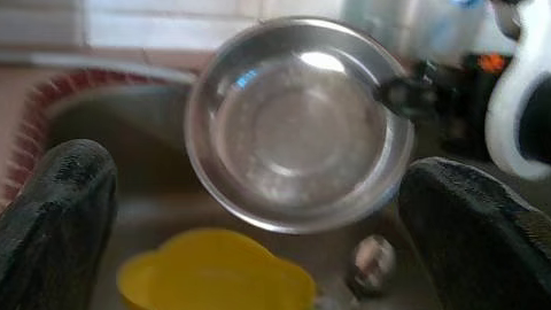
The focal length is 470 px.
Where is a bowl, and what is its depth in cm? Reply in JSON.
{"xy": [293, 145], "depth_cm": 33.9}
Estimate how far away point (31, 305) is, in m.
0.061
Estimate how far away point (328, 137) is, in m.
0.336
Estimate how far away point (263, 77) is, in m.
0.348
